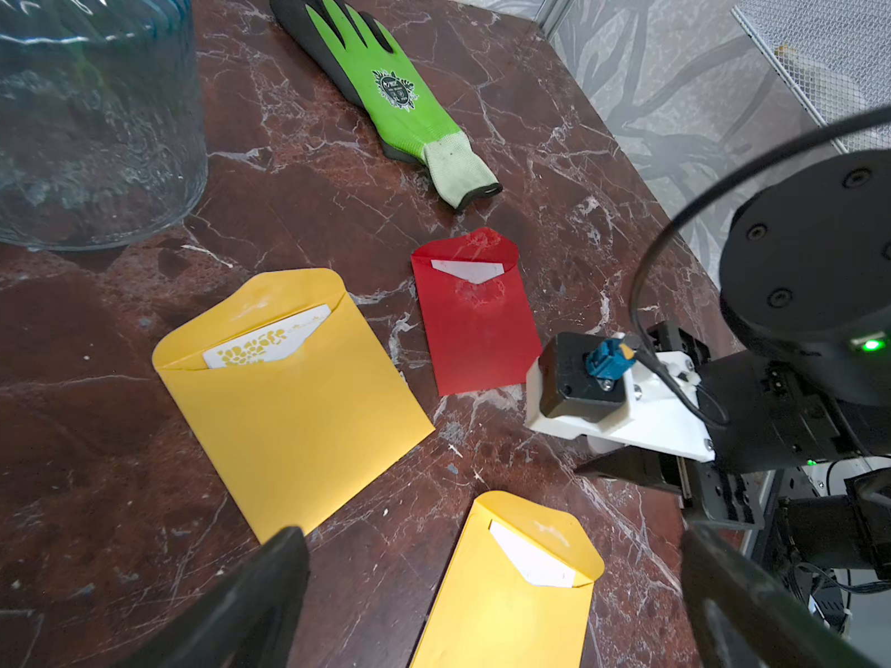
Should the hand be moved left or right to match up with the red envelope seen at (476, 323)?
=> left
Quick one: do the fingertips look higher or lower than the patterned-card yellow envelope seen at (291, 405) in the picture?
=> lower
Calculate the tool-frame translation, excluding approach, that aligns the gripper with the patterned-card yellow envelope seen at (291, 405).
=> 11.7 cm left, then 4.5 cm down
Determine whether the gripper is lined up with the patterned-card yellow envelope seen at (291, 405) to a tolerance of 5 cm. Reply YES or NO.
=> NO
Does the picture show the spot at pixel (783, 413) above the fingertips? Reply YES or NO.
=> YES
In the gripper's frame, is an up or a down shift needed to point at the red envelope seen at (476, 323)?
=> down
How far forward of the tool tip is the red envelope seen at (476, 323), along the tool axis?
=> 21.8 cm
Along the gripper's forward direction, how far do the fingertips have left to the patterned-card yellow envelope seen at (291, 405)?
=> 11.4 cm
